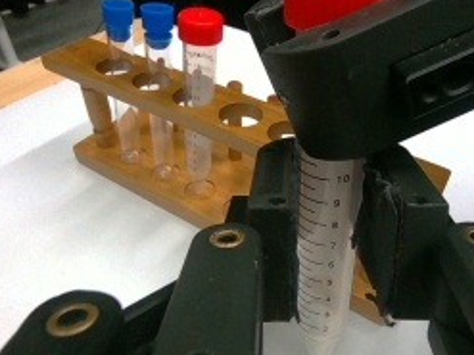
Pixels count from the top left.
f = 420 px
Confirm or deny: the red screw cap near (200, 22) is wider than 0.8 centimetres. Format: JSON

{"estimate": true}

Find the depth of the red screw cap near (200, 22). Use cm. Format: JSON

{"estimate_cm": 18.9}

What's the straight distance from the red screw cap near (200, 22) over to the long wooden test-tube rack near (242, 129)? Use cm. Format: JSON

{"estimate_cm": 5.3}

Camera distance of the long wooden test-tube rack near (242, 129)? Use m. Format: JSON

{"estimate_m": 0.204}

